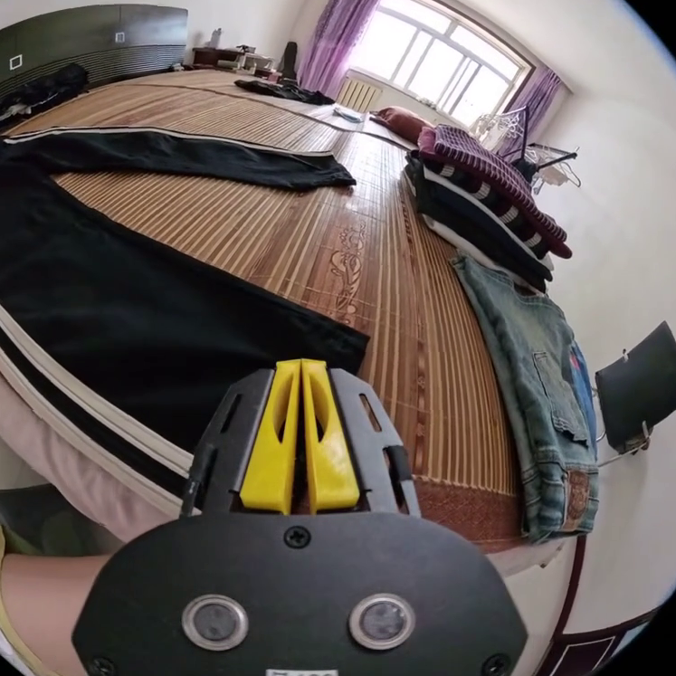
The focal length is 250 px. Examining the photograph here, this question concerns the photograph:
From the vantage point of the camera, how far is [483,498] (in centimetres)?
20.6

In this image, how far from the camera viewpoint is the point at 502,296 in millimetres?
454

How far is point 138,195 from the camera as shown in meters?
0.269

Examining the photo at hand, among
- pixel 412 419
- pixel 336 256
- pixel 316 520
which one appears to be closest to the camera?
pixel 316 520

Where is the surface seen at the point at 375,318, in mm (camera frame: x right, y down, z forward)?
(42, -22, 280)

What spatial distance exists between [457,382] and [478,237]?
0.418 m

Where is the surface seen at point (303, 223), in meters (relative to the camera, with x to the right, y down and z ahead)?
(-0.047, -0.167, 0.346)

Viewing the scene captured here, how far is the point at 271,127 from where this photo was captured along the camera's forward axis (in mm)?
579

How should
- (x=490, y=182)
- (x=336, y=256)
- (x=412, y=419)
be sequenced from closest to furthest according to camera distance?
(x=412, y=419), (x=336, y=256), (x=490, y=182)

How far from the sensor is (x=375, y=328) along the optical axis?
0.271 meters

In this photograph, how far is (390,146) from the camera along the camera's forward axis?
794mm

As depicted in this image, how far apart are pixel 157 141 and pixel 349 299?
52.8 cm

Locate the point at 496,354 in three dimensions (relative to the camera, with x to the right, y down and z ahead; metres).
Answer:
(0.238, 0.025, 0.343)

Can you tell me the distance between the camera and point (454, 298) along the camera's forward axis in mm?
388

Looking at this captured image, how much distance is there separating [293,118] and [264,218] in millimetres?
716

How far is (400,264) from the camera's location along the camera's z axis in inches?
14.14

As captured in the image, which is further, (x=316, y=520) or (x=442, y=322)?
(x=442, y=322)

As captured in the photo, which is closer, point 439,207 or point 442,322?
point 442,322

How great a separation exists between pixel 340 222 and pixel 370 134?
78.4 centimetres

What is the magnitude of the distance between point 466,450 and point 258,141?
2.400 feet

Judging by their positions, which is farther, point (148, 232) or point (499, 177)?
point (499, 177)

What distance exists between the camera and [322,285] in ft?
0.933

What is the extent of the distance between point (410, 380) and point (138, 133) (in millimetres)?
696
